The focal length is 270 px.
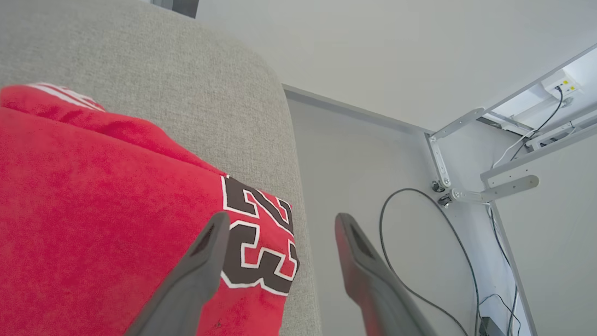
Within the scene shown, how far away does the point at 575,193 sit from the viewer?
510 millimetres

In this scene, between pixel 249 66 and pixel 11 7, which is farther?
pixel 249 66

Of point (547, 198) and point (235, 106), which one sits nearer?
point (235, 106)

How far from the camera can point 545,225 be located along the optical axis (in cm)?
55.4

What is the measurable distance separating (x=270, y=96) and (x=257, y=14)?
11.25 inches

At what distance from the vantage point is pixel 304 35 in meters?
0.561

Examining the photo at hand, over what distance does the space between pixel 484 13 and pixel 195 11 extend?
51.6 cm

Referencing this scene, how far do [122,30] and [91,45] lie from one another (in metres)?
0.041

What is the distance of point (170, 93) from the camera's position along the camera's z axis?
0.803 feet

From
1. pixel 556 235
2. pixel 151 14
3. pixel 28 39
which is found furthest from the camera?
pixel 556 235

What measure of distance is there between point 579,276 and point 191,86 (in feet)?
2.551

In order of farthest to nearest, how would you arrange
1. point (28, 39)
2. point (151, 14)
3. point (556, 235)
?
point (556, 235) > point (151, 14) > point (28, 39)

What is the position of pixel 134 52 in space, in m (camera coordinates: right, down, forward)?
(-0.154, -0.109, 0.250)

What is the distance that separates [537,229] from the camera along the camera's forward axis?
56.9 cm

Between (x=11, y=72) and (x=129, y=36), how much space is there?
107mm

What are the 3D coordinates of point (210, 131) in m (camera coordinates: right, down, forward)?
(-0.081, -0.033, 0.246)

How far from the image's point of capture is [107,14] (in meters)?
0.261

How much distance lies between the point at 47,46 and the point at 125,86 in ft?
0.217

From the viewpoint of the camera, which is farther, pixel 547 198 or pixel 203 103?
pixel 547 198

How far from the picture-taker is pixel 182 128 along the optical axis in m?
0.231

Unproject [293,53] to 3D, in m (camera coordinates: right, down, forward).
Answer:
(-0.011, -0.242, 0.597)

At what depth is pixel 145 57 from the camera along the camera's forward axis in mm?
252

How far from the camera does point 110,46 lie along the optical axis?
0.783ft
